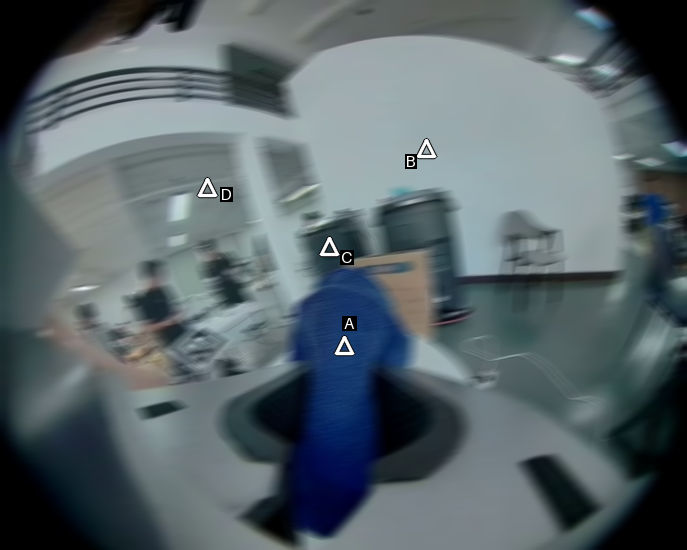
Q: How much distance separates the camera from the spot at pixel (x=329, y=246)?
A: around 1.51 meters
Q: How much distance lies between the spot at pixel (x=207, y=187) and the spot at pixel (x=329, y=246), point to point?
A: around 2.92 meters
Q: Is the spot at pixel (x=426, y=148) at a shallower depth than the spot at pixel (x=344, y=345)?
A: no
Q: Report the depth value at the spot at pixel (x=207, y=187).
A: around 2.27 meters
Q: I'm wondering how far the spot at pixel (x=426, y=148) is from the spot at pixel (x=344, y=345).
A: around 2.04 meters
